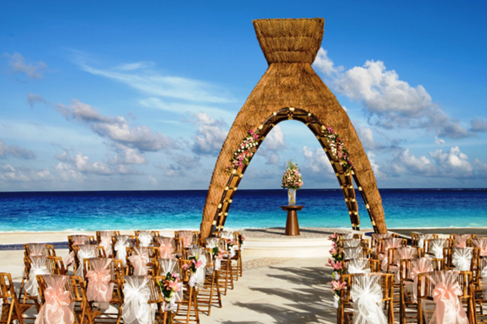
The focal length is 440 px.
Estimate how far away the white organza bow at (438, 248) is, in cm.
708.6
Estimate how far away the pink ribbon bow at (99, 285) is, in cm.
472.3
